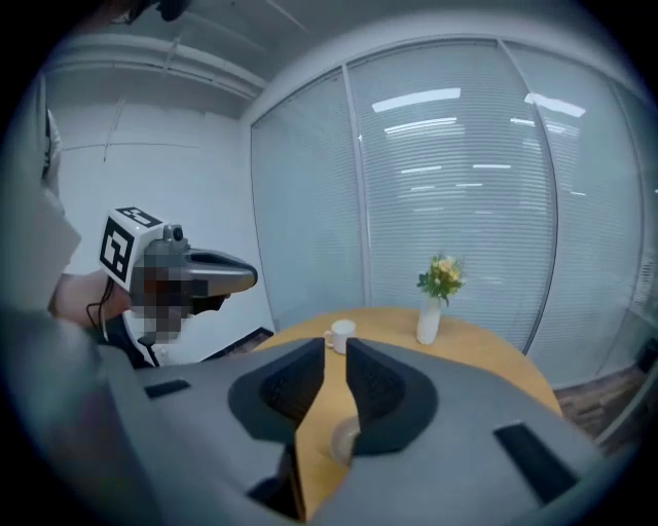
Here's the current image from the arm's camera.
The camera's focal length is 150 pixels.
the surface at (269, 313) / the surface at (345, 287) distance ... 1.08 metres
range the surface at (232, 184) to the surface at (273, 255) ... 0.86 metres
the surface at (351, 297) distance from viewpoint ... 1.03 metres
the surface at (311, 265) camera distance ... 1.15 metres
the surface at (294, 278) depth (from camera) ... 1.28 metres
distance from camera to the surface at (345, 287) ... 1.04 metres
